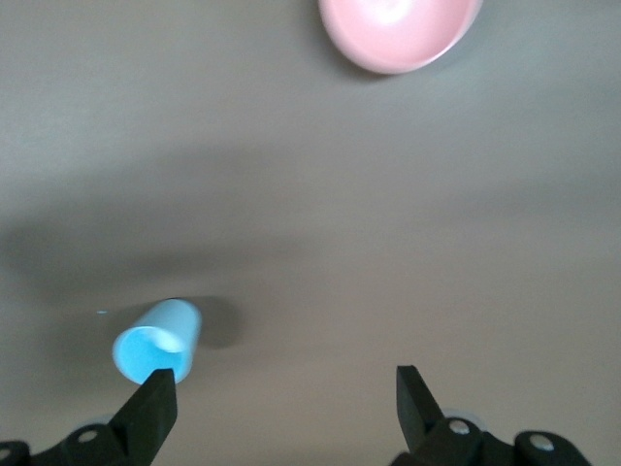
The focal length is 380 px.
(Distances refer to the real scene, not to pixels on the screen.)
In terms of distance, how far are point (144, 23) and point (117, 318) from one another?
34.8 cm

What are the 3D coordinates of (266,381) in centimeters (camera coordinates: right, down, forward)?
(-6.4, 20.1, 51.3)

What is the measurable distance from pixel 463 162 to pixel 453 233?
8.3 cm

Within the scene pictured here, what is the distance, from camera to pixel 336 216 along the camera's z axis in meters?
0.438

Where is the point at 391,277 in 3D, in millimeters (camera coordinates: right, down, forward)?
(97, 52, 462)

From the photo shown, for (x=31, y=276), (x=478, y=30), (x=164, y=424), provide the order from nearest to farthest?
(x=164, y=424)
(x=478, y=30)
(x=31, y=276)

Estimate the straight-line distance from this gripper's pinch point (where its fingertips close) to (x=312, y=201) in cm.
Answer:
28.6

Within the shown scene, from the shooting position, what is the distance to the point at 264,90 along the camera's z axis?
0.394m

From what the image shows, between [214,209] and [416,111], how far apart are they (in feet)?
0.819

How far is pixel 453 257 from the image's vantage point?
17.85 inches

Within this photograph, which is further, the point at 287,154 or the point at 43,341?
the point at 43,341

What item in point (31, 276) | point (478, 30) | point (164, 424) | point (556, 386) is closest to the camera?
point (164, 424)

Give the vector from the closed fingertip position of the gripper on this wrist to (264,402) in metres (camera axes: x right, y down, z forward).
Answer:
(-0.057, 0.176, 0.361)

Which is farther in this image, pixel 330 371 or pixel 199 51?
pixel 330 371

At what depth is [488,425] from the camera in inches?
21.15

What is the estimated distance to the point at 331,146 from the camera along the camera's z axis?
0.412m

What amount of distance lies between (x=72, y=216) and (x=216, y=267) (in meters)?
0.178

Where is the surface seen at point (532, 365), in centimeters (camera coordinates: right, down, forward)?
(29.6, 17.7, 50.3)

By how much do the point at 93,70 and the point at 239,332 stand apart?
34.2cm

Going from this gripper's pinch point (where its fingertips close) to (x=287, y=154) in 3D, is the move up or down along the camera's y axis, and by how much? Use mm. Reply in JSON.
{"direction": "up", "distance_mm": 148}

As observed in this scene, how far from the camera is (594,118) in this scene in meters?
0.401

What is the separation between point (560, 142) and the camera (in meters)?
0.409

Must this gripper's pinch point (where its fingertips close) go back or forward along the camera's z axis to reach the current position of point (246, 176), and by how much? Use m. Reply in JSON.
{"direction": "forward", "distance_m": 0.260}

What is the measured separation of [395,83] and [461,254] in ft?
0.700

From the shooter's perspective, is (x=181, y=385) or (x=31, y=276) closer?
(x=31, y=276)

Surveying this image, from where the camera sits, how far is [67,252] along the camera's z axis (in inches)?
17.81

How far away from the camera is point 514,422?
0.535m
